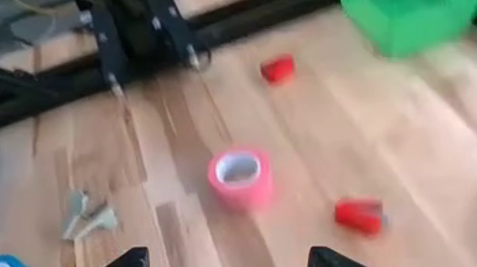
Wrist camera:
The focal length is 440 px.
**Question:** What's the grasp width for the pink tape roll near column 237, row 173 (inches)?
**Answer:** roughly 2.3 inches

**Question:** What distance separates the pink tape roll near column 237, row 173 from the camera (inches)?
**Answer:** roughly 17.7 inches

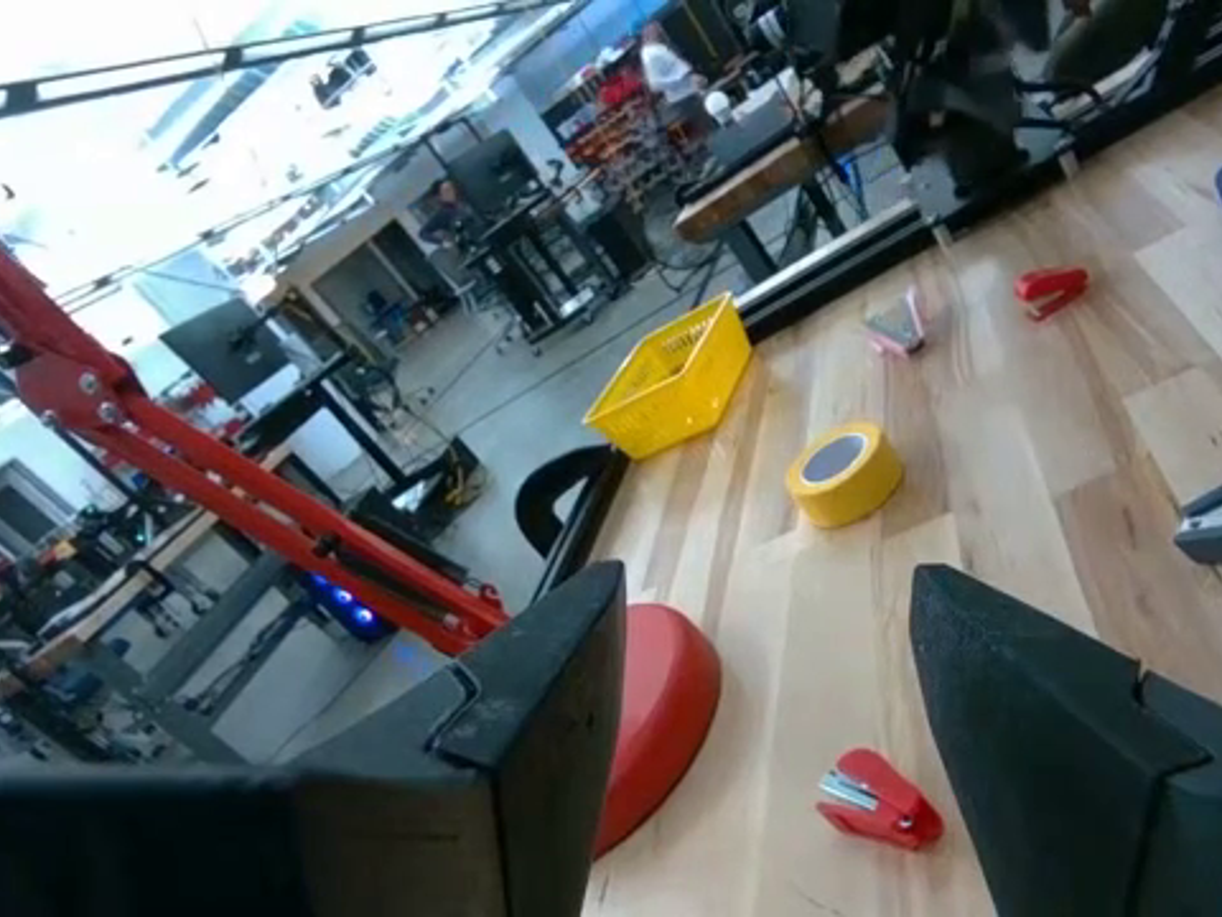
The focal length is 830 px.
**Question:** What's the grasp width for the yellow tape roll near column 846, row 472 (inches)?
**Answer:** roughly 2.2 inches

**Question:** What distance separates the basket near column 665, row 398 from the camera (inches)?
**Answer:** roughly 26.1 inches

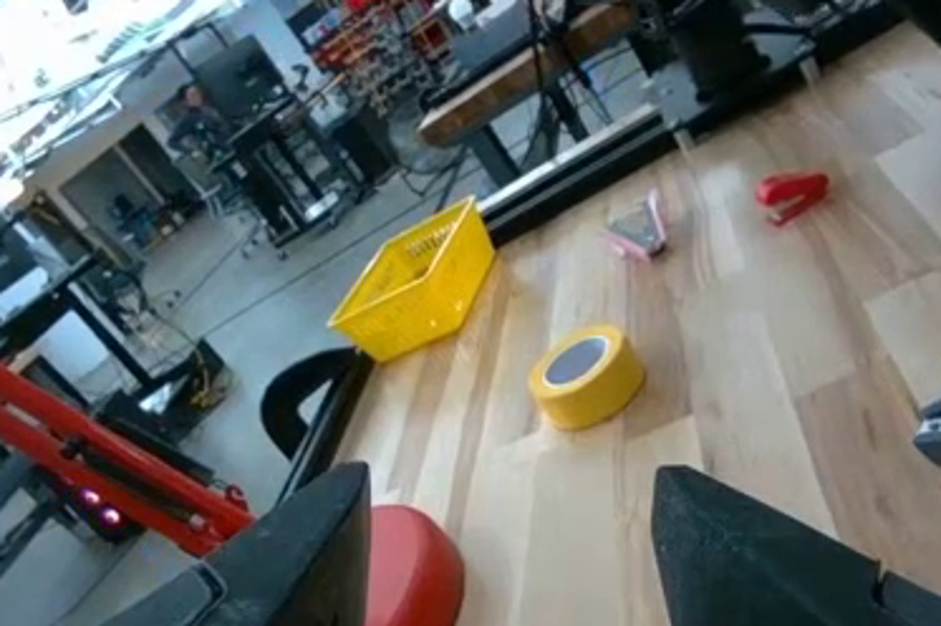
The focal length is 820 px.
**Question:** What distance separates the basket near column 404, row 309 from the camera (inches)?
**Answer:** roughly 26.4 inches

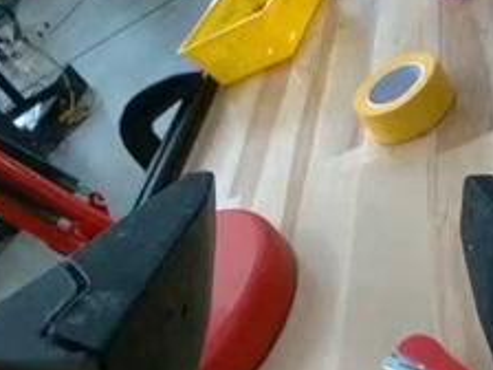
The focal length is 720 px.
**Question:** What distance separates the basket near column 245, row 38 from the camera (inches)?
**Answer:** roughly 26.4 inches

